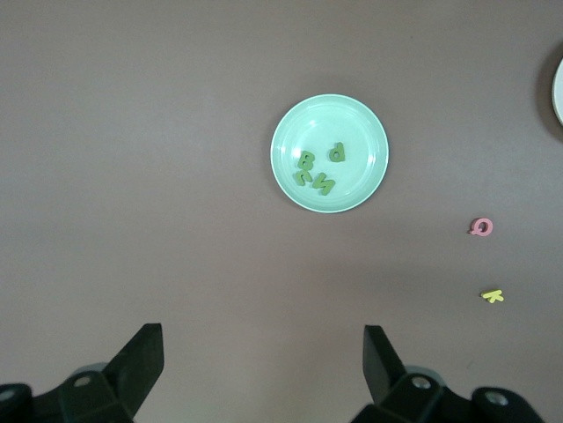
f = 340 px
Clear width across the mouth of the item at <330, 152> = 7.4 inches
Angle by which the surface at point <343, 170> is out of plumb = 88°
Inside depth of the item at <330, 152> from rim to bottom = 0.8 inches
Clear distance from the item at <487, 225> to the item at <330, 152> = 7.2 inches
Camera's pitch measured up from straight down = 7°
